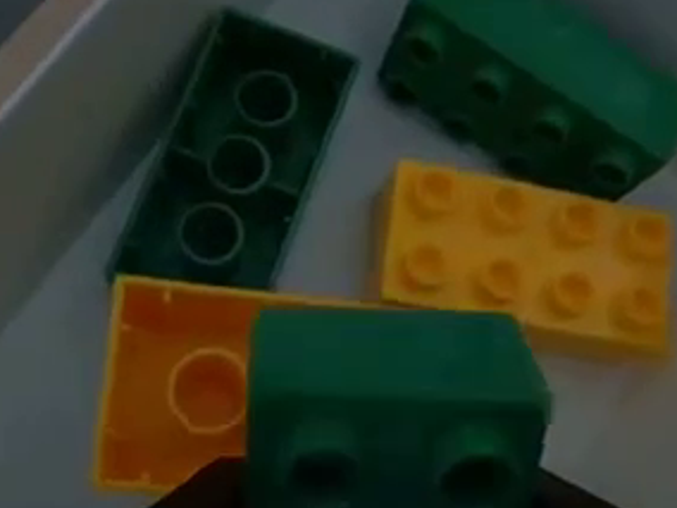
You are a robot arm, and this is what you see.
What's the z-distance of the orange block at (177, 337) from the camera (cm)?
11.5 centimeters.
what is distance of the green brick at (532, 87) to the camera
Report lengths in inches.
6.3 inches.
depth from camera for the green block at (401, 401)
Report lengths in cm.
8.0 centimeters.
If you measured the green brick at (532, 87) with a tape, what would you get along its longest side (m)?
0.062 meters.
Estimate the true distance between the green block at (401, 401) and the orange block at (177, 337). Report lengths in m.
0.046 meters.
